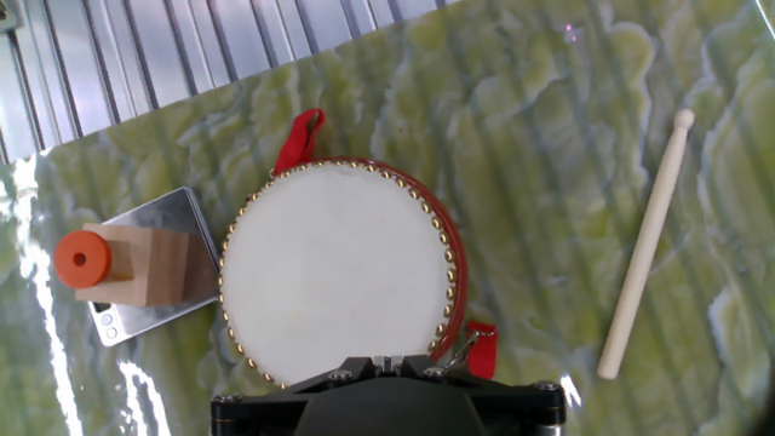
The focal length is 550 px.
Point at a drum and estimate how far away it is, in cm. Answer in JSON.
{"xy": [333, 269], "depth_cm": 36.8}
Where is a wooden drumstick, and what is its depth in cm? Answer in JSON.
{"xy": [646, 242], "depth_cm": 44.2}
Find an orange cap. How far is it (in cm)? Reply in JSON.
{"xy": [82, 259], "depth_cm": 39.8}
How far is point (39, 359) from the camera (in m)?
0.51
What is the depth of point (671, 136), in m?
0.45
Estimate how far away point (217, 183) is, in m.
0.50
